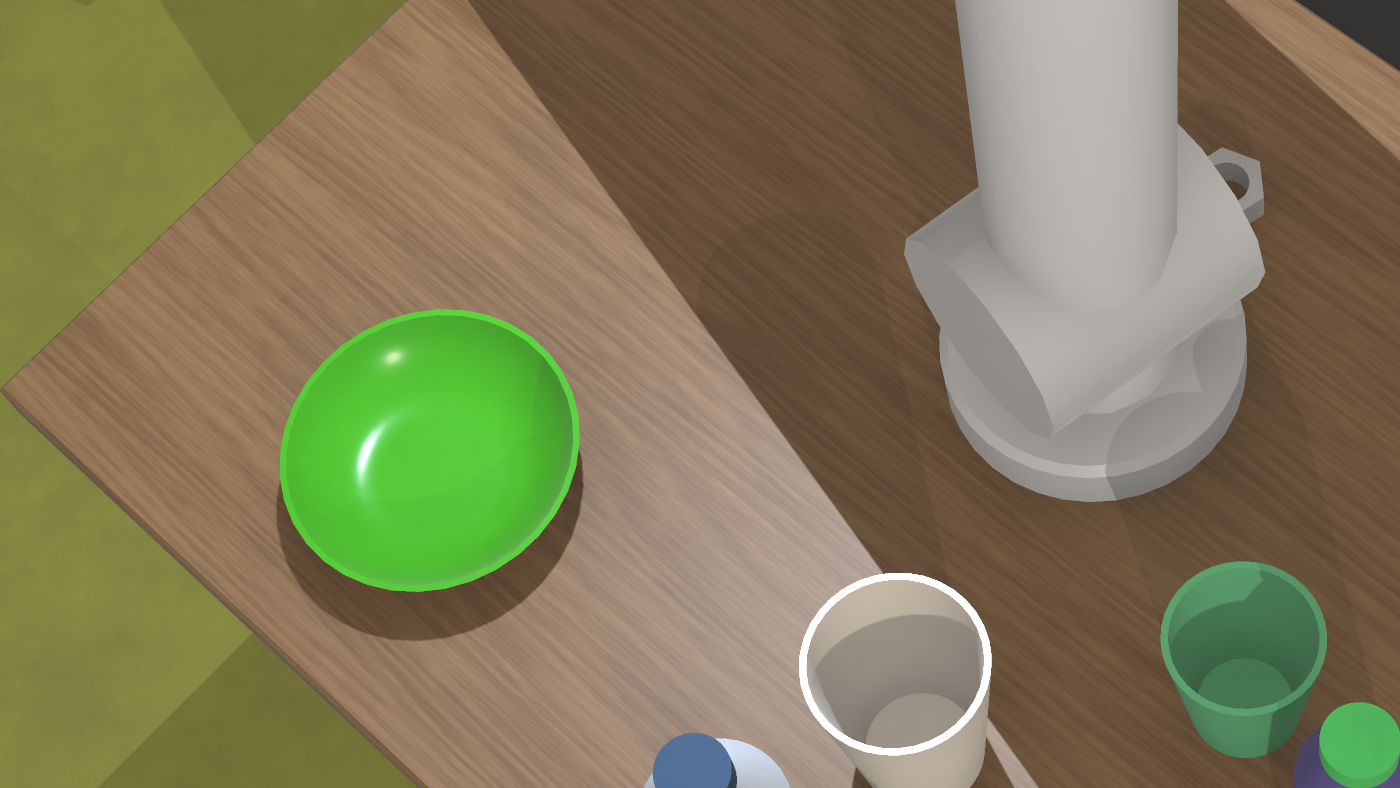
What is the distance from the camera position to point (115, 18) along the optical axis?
245.5cm

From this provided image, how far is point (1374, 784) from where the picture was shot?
1.181 meters

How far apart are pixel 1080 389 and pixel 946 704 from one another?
160mm

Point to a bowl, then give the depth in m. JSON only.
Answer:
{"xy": [429, 450], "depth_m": 1.445}

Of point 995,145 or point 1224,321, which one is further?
point 1224,321

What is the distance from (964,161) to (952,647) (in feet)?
0.885

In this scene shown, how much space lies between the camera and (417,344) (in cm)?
145.1

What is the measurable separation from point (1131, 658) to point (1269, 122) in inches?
10.60

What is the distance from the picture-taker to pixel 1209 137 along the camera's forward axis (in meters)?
1.451

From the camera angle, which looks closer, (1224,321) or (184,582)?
(1224,321)

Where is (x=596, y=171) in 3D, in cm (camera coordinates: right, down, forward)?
(-4.9, -10.6, 149.7)

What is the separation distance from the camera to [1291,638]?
1301 millimetres

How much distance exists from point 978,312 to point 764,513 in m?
0.177

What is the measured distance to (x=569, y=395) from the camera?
4.641 ft

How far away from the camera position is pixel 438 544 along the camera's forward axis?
56.08 inches

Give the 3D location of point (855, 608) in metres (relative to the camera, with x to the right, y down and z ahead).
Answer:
(0.063, 0.087, 1.280)

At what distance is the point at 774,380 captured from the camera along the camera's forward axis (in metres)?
1.436
